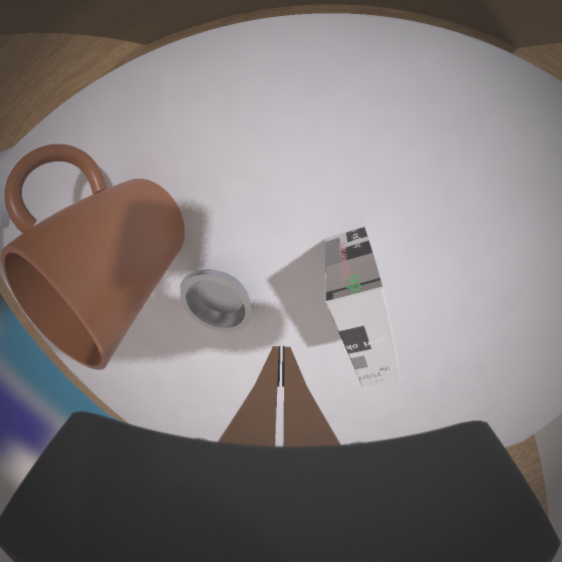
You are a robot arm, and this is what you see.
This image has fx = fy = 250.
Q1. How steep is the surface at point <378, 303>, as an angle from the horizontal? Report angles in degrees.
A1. 1

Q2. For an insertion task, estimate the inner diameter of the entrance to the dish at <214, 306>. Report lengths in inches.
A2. 1.7

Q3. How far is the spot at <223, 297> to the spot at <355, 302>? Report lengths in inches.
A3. 4.3

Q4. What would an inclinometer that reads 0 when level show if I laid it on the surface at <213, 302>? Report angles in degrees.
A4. 1

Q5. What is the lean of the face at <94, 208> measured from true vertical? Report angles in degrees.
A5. 4

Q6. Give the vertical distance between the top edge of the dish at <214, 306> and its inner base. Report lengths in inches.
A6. 0.4

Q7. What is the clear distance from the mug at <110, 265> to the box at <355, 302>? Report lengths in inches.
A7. 3.3

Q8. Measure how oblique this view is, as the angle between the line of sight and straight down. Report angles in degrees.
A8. 38

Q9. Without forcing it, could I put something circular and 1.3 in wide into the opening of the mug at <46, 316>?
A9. yes

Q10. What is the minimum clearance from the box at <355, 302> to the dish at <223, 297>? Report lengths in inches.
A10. 2.3

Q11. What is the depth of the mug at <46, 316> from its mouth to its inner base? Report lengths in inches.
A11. 3.4

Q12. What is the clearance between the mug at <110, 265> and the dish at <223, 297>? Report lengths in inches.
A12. 0.6

